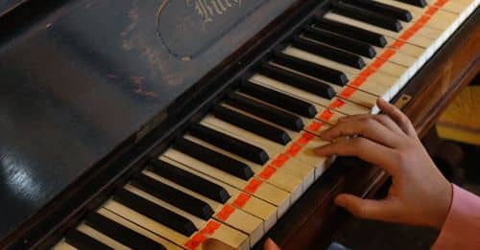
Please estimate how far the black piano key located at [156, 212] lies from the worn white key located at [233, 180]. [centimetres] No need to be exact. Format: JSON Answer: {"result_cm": 9}
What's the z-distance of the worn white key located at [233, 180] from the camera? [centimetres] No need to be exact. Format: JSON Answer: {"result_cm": 123}
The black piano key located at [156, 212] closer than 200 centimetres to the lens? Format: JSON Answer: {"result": true}
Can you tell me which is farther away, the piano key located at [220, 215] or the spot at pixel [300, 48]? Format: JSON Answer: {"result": "spot at pixel [300, 48]"}
